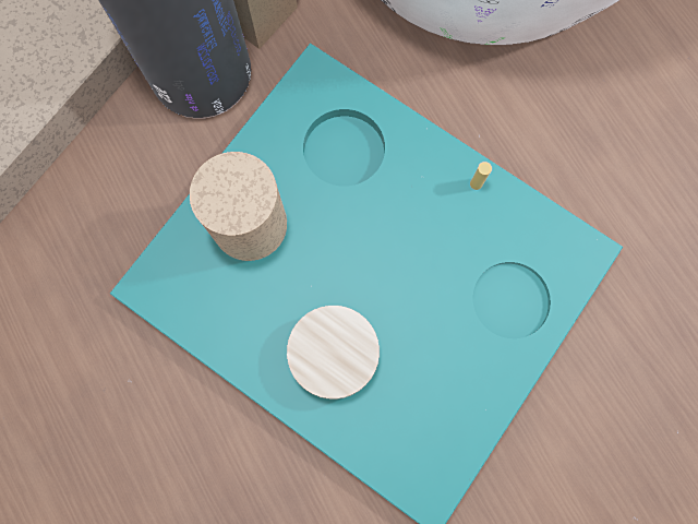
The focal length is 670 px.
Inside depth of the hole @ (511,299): 4mm
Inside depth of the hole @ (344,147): 9mm
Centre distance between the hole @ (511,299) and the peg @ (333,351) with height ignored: 89mm
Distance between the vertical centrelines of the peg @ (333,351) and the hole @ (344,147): 104mm
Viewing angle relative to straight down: 13 degrees
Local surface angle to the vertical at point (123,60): 0 degrees
